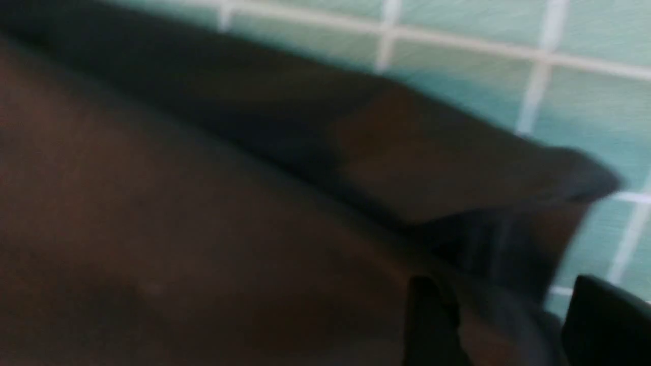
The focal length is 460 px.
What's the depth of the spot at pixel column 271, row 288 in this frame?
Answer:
15.6 centimetres
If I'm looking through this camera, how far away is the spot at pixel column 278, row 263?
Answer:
15.3 centimetres
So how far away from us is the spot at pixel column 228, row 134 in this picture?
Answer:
14.3 centimetres
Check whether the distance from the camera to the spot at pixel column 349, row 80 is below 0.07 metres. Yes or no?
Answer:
no
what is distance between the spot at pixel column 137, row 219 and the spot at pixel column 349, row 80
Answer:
8.1 centimetres
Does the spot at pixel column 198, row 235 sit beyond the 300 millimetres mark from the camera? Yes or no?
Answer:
no
